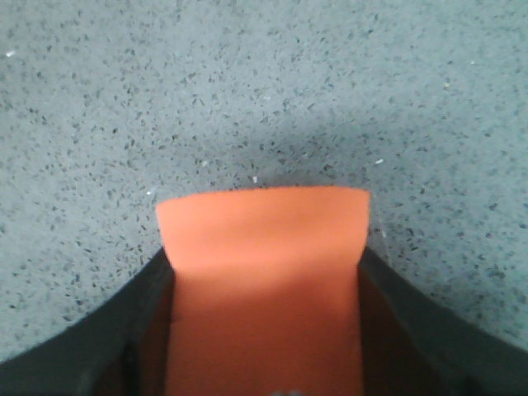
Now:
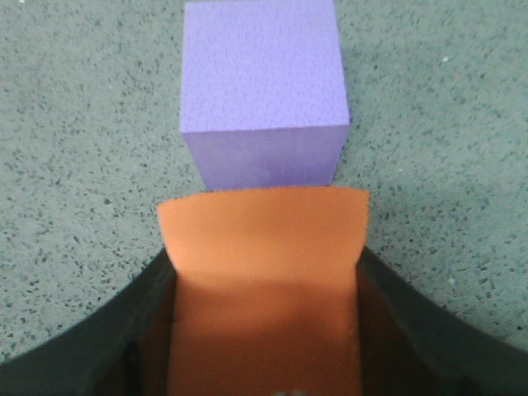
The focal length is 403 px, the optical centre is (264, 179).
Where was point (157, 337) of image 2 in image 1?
on the gripper
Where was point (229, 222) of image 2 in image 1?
moved
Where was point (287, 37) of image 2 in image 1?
out of view
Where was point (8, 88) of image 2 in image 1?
out of view
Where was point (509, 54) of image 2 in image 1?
[79, 48]
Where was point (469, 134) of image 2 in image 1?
[5, 150]
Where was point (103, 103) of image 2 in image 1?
out of view
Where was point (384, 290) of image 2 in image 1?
on the gripper
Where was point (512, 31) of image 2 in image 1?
[91, 19]
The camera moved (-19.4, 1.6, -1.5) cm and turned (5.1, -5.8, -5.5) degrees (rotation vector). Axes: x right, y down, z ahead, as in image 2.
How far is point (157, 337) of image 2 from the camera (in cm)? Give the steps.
Match in image 1: it moves with the camera, so can't triangulate
Estimated depth ≈ 8.7 cm
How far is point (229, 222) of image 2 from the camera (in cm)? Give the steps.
Match in image 1: it moved, so can't triangulate
Estimated depth ≈ 9.9 cm
